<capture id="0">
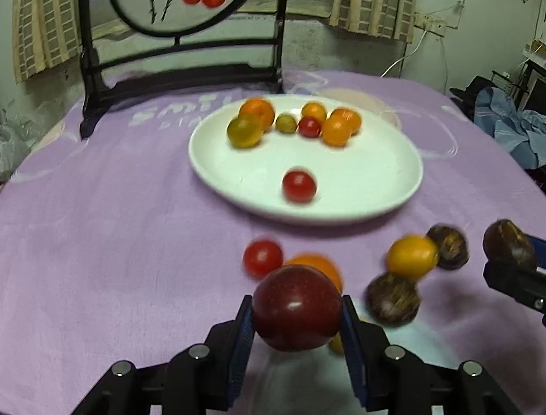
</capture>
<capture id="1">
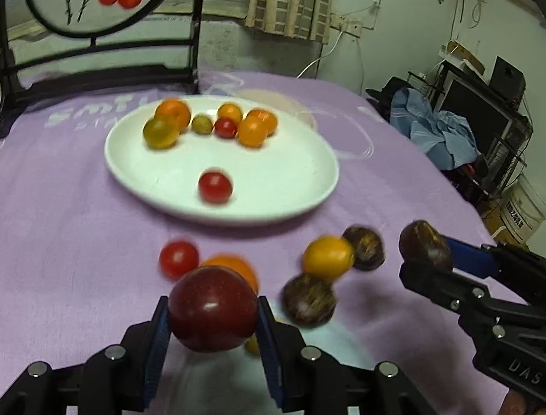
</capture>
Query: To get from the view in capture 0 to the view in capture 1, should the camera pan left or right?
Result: right
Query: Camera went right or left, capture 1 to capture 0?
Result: left
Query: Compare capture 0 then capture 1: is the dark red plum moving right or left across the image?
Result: left
